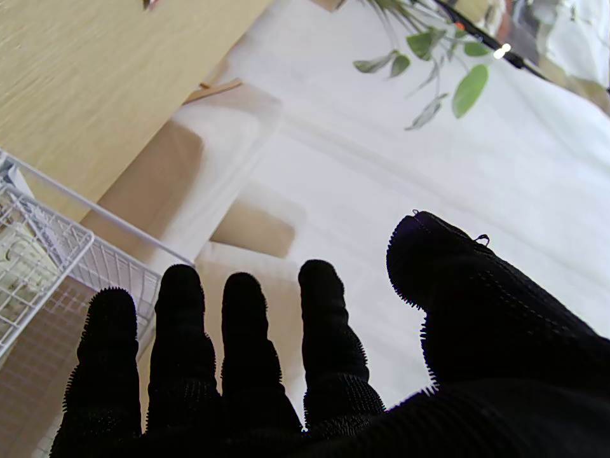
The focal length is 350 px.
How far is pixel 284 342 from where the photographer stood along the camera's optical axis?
53.5 cm

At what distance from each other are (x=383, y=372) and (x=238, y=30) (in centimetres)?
66.3

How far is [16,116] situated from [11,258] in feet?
0.353

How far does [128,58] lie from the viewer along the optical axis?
1.132 feet

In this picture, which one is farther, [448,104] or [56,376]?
[448,104]

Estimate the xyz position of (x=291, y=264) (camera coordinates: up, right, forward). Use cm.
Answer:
(-5.9, -2.4, 58.1)

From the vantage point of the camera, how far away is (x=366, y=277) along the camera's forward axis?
0.619m

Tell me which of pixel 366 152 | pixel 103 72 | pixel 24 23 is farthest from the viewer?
pixel 366 152

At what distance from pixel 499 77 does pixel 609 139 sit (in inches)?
12.85

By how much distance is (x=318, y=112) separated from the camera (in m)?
0.701

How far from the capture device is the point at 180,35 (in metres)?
0.428

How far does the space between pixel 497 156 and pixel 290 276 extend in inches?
21.54

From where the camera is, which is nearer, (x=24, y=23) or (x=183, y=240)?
(x=24, y=23)

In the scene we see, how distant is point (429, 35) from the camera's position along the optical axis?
0.858 metres

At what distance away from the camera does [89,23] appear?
0.263 m

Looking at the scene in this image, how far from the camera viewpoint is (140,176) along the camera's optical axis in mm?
520

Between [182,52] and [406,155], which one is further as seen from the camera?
[406,155]

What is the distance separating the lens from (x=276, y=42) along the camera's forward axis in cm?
73.2

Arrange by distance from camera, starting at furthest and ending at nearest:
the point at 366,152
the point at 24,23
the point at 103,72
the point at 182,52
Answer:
the point at 366,152 → the point at 182,52 → the point at 103,72 → the point at 24,23

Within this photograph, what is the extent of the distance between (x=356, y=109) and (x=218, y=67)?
0.952 ft

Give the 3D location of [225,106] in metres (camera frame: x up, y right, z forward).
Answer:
(0.228, -0.148, 0.639)

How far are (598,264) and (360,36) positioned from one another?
0.707m

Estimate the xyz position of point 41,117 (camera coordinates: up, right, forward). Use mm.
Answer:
(93, -219, 272)
